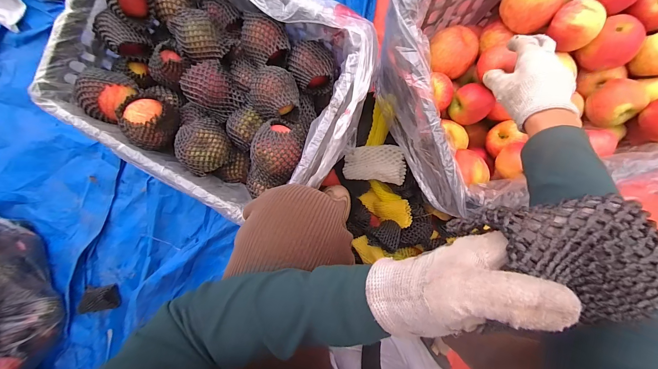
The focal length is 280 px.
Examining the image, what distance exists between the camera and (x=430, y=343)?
60.9 centimetres

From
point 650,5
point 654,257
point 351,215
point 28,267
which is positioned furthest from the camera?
point 28,267

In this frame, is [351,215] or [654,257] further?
[351,215]

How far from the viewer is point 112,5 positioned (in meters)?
0.471

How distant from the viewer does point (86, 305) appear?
0.839 m

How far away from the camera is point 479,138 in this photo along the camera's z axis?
0.553 m

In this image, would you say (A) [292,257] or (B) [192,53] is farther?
(B) [192,53]

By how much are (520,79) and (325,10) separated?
281mm

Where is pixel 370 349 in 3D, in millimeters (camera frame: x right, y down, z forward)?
(70, 276, 471)

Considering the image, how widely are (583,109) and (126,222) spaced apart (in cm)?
111.6

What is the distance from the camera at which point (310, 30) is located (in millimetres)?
473

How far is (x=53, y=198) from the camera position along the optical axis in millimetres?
888

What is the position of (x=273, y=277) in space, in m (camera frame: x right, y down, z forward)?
(-0.049, 0.083, 0.252)

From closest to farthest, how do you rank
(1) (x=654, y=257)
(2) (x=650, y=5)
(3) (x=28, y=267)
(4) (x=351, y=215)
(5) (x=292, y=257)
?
(1) (x=654, y=257)
(5) (x=292, y=257)
(2) (x=650, y=5)
(4) (x=351, y=215)
(3) (x=28, y=267)

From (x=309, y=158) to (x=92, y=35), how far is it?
470 millimetres

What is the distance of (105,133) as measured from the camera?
47.7 centimetres

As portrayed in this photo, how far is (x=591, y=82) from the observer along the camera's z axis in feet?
1.538

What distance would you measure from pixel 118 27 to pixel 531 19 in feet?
2.219

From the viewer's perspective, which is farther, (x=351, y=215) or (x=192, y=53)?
(x=351, y=215)

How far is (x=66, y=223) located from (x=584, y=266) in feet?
3.974

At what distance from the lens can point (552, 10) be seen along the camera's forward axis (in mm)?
412

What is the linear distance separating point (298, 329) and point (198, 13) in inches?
20.75

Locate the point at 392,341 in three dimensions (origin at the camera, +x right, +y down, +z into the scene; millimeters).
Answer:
(131, 324, 580)
